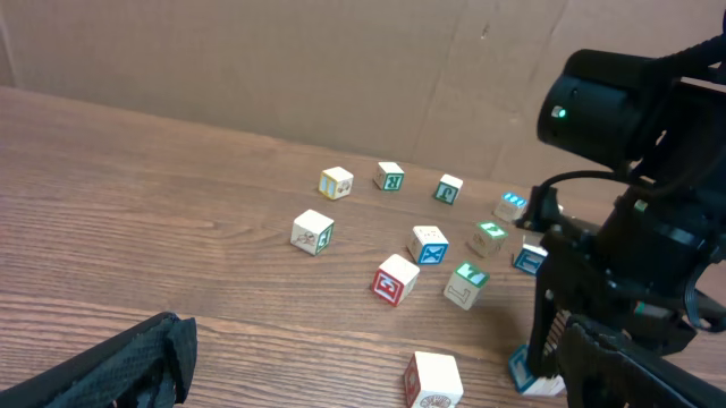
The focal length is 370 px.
<question>Is the pale wooden cube @ 336,177 small enough across to fit a 0.09m opening?</question>
<answer>Yes</answer>
<question>What's the depth to the green-lettered cube @ 389,175? I need it in m.</question>
<answer>0.513m</answer>
